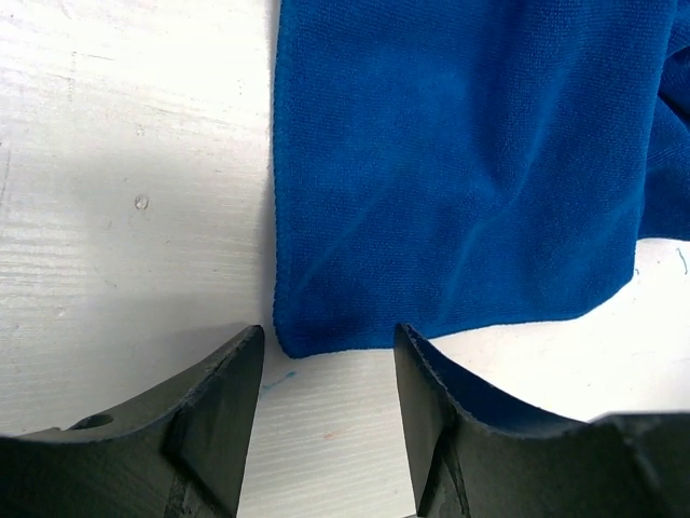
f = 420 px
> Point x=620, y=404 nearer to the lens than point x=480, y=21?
Nope
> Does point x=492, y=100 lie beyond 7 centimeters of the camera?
Yep
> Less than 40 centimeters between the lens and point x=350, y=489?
Yep
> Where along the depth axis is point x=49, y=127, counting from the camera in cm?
~11.1 centimeters
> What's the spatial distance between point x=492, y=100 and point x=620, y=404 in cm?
~22.1 centimeters
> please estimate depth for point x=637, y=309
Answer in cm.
~24.9 centimeters
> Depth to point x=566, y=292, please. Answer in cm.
~20.2 centimeters
